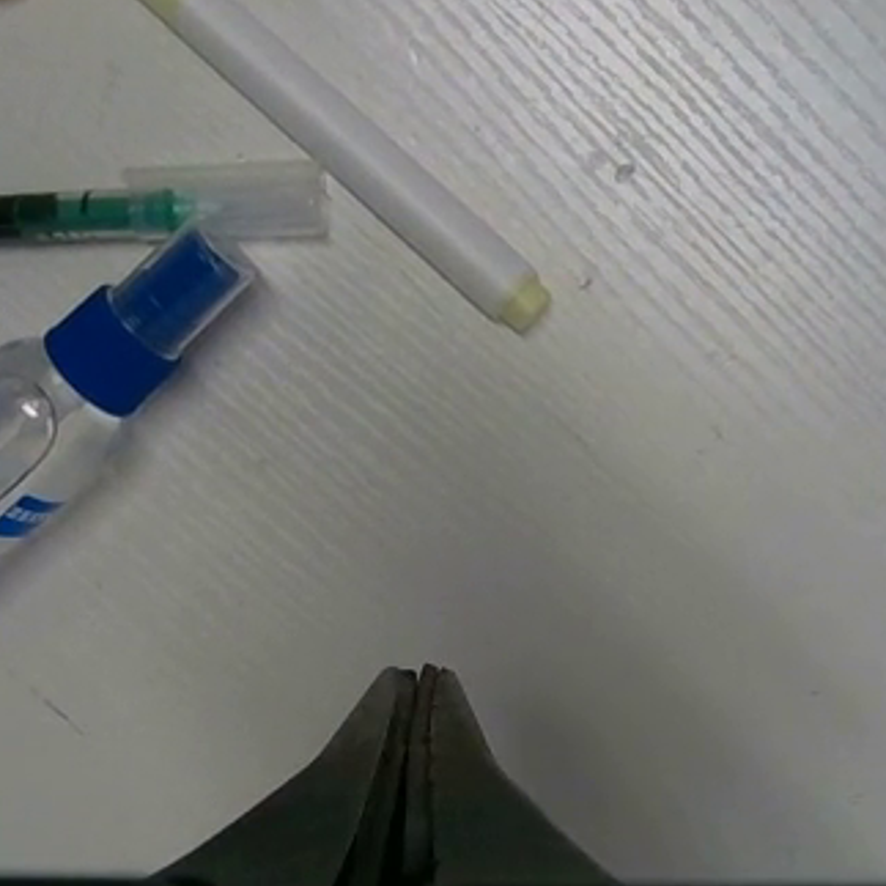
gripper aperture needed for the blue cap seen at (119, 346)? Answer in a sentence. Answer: From the image, the width of the blue cap seen at (119, 346) is estimated at 1.7 centimetres.
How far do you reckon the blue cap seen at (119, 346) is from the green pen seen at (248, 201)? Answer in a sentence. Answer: The direct distance between the blue cap seen at (119, 346) and the green pen seen at (248, 201) works out to 4.2 centimetres.
